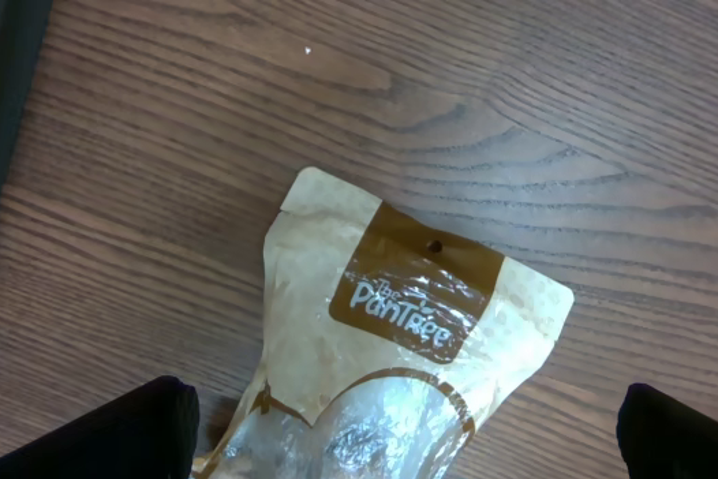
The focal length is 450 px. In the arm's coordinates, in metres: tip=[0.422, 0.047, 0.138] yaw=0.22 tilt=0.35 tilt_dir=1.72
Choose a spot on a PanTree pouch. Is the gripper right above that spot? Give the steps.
PanTree pouch: at (412, 321)
Going straight down, the gripper lands at: (395, 292)
Gap right in the image ≈ 0.008 m
Gap up in the image ≈ -0.014 m
Image right, in the arm's axes = (cos(yaw), sin(yaw)) = (cos(0.22), sin(0.22)) = (0.976, 0.218)
Image up, in the arm's axes = (-sin(yaw), cos(yaw)) = (-0.218, 0.976)
Move = gap right · image right + gap up · image up = 0.008 · (0.976, 0.218) + (-0.014) · (-0.218, 0.976) = (0.011, -0.012) m
Target = tip + move = (0.422, 0.047) + (0.011, -0.012) = (0.433, 0.035) m
Distance to move = √(0.011² + (-0.012)²) = 0.016 m
Lined up (within 0.02 m)? 0.016 < 0.02, so yes
